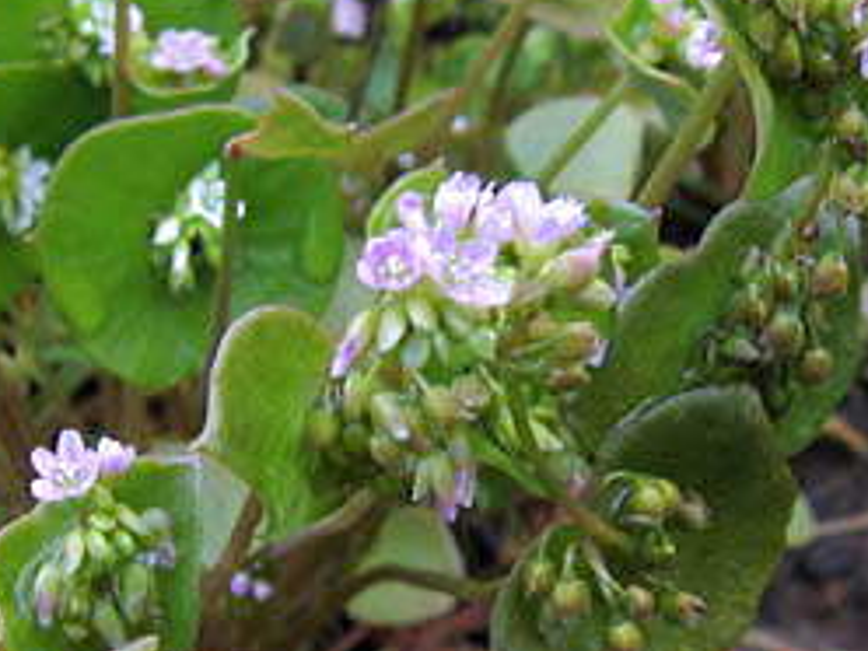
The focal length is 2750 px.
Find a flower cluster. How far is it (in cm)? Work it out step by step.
Location: (467, 341)
Edges: (393, 484), (547, 197)
Apparent size = √((547 − 393)² + (484 − 197)²) = 326 px
True size ≈ 2.7 cm
Depth = focal length × true size / apparent size = 2750 × 2.7 / 326 = 22.8 cm
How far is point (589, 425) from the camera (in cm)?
25.5
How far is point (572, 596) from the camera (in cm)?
24.3
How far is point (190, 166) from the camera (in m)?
0.280
